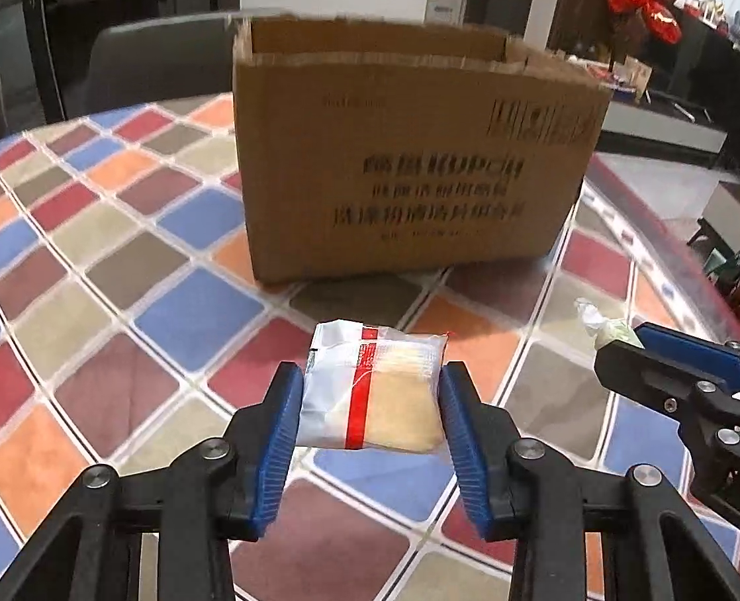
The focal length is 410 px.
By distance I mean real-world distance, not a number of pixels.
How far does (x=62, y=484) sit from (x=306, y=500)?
14.1 cm

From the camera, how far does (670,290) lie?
1.004 feet

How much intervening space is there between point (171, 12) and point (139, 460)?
1.512m

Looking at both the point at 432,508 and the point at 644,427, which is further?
the point at 644,427

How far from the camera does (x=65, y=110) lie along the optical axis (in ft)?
3.555

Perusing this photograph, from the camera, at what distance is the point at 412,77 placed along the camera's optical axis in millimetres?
176

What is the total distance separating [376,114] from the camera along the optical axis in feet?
0.621

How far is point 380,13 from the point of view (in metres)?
1.050

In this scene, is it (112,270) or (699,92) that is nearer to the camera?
(112,270)

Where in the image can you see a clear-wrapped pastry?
(376,393)

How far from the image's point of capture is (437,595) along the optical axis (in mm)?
156

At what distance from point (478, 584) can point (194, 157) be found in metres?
0.427

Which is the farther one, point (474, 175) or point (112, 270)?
point (112, 270)

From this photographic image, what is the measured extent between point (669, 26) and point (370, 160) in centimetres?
260.4

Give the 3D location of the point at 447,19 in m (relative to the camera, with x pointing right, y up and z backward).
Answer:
(0.652, 2.335, -2.773)

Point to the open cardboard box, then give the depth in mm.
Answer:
[416,151], 211 mm

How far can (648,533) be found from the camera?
5.2 cm

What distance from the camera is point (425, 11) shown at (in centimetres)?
106.4

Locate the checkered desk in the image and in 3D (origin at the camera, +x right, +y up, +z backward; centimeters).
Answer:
(65,284), at (-23.6, 0.8, -25.1)

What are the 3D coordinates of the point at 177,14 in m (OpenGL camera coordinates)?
(-0.695, 1.003, -1.062)
